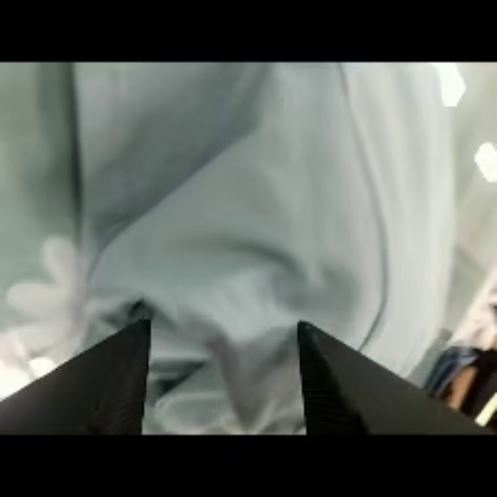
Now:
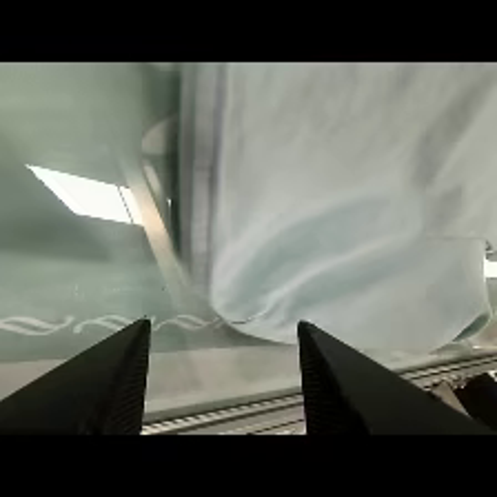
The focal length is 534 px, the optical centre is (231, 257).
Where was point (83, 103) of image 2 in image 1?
out of view
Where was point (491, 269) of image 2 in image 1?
hidden
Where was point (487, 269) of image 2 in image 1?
hidden
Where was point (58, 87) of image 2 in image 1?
out of view
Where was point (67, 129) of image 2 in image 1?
out of view
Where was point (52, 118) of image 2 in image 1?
out of view
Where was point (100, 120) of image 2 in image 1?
out of view
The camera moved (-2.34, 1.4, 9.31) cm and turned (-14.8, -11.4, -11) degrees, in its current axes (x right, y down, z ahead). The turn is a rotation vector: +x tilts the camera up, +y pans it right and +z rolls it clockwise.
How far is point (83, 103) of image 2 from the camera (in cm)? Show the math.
Match in image 1: out of view, so can't triangulate
Depth: about 13.7 cm
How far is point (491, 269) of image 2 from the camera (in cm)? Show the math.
Match in image 1: hidden, so can't triangulate
Depth: about 41.7 cm
